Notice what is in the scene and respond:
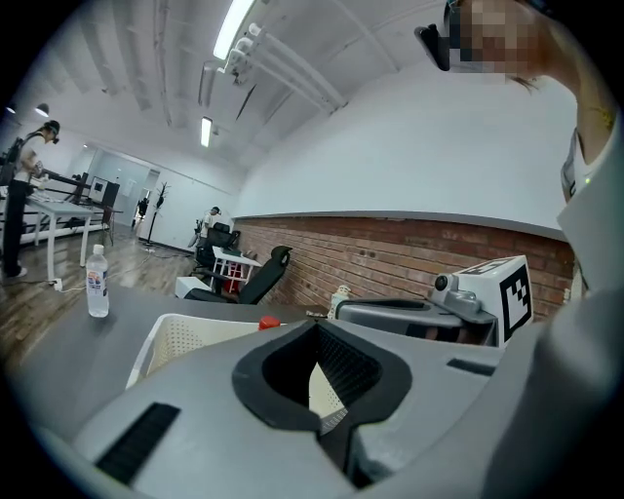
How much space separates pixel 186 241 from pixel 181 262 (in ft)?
3.94

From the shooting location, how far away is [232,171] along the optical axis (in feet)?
13.18

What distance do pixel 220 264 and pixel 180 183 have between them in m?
3.20

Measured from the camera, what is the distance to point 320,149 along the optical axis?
4.475 feet

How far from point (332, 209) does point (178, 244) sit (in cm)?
472.9

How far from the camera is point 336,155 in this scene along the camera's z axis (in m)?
1.14

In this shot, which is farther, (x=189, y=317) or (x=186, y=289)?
(x=186, y=289)

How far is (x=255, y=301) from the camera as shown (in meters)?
1.02

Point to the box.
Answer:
[184, 337]

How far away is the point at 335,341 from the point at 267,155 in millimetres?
3819

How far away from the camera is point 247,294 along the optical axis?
117.0 cm

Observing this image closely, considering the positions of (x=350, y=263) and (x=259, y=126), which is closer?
(x=350, y=263)

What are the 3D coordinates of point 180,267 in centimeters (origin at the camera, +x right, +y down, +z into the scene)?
(-277.3, 41.4, 247.3)

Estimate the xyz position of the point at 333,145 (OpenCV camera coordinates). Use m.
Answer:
(0.193, -0.955, 1.210)

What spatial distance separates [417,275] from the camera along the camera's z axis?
2.122 feet

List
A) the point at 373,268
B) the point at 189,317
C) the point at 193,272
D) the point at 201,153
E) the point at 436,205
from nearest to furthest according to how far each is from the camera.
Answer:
the point at 189,317 < the point at 436,205 < the point at 373,268 < the point at 193,272 < the point at 201,153

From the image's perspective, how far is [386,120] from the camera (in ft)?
2.70

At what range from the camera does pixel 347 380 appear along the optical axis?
0.06m
